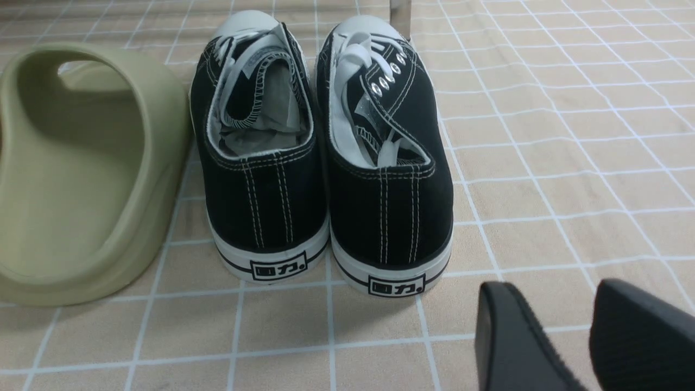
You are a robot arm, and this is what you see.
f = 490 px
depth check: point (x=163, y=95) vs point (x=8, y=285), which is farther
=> Point (x=163, y=95)
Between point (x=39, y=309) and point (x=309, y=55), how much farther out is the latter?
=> About 21 cm
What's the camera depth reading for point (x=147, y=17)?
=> About 54 cm
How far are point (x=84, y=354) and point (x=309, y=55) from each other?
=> About 33 cm
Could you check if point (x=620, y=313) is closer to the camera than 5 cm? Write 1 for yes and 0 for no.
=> 0
